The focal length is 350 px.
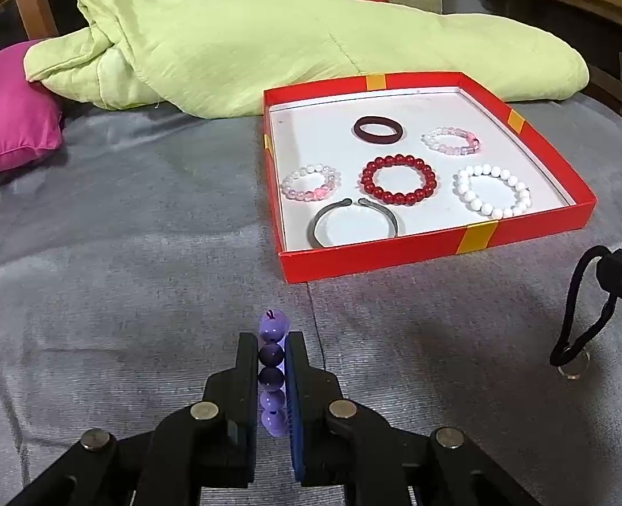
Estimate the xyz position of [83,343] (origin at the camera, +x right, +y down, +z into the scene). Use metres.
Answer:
(-0.156, 0.065, 0.200)

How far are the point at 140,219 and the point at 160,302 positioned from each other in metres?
0.107

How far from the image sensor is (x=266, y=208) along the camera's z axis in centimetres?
28.8

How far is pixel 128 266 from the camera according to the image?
24.9 cm

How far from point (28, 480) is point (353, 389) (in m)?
0.213

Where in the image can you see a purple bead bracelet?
[271, 374]

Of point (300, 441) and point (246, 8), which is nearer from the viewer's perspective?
point (300, 441)

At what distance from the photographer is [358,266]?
0.225 metres

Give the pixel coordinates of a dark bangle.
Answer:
(376, 127)

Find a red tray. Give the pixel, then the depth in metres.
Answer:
(436, 252), 0.226 metres

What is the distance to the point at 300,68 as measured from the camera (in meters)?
0.384

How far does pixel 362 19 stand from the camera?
0.372 meters

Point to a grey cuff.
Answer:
(351, 226)

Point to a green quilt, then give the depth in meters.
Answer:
(266, 38), 0.361 meters

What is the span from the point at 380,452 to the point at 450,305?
0.530 feet

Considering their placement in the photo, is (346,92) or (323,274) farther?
(346,92)

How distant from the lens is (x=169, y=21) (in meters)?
0.340

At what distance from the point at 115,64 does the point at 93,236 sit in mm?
246

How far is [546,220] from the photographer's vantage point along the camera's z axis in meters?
0.219

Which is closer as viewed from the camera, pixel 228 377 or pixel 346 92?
pixel 228 377

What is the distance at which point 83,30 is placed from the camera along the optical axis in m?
0.352

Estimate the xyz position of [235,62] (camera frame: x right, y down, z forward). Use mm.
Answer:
(-85, -231, 370)
